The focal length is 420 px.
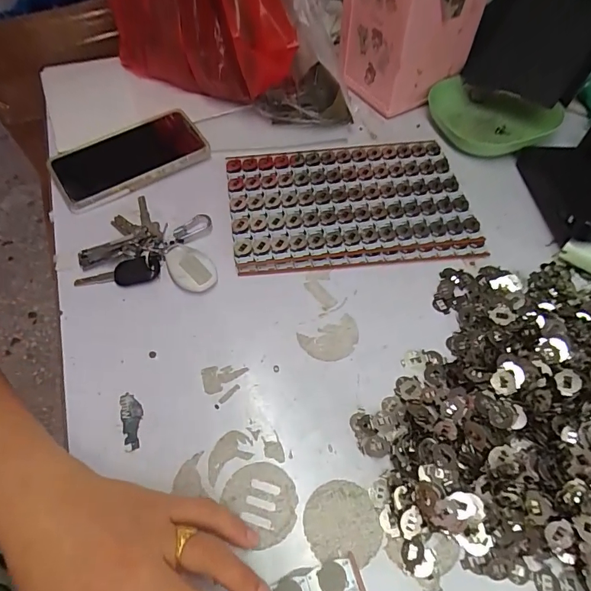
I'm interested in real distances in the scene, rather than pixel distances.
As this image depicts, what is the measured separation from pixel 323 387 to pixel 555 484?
0.564ft

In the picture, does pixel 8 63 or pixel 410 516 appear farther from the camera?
pixel 8 63

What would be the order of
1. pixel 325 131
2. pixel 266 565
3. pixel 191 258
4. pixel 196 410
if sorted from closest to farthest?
pixel 266 565, pixel 196 410, pixel 191 258, pixel 325 131

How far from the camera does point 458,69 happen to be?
0.519 meters

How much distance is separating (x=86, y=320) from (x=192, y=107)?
31.7cm

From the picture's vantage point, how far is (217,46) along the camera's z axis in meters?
0.491

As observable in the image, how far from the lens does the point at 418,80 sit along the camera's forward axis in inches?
19.47

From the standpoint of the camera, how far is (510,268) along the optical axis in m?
0.406

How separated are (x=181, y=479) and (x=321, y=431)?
0.109m

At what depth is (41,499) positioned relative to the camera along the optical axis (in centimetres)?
24.6

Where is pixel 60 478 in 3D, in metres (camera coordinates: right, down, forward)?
(-0.147, 0.114, 0.260)

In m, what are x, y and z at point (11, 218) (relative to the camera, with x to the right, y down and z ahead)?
(-1.023, -0.278, 1.495)

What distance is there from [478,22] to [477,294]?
33.3cm

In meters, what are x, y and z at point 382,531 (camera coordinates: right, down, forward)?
(0.060, 0.162, 0.286)

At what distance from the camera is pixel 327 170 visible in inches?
18.10

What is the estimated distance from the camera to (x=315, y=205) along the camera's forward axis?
43.2 cm

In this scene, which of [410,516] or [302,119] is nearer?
[410,516]

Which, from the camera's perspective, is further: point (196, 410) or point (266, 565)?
point (196, 410)

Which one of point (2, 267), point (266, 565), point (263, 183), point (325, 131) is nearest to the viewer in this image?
point (266, 565)

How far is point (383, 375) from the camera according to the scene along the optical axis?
1.138 feet

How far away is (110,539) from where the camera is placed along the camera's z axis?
9.34 inches

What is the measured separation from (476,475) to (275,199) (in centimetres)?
30.6

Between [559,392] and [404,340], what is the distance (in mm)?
119
